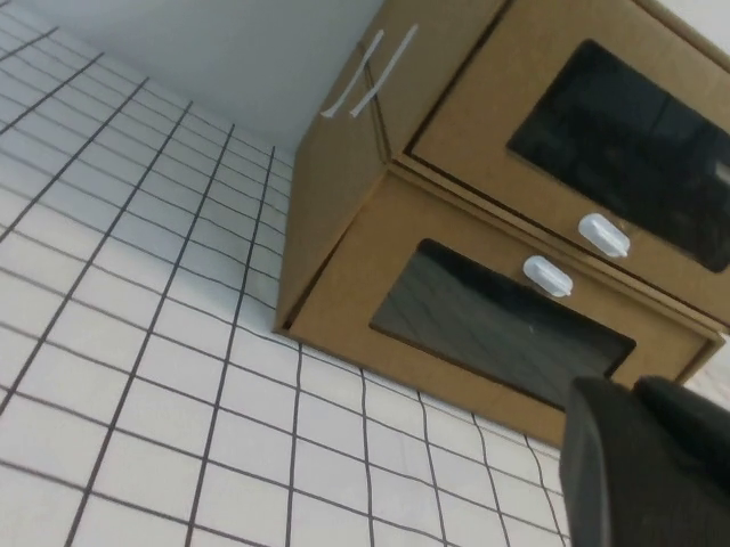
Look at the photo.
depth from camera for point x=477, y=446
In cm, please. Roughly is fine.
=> It's 50cm away.
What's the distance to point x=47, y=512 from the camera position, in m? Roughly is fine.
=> 0.27m or so.
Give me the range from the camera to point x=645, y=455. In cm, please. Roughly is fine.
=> 9cm from the camera.
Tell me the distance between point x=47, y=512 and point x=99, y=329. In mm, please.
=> Somewhere around 123mm.
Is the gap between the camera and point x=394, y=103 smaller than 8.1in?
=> no
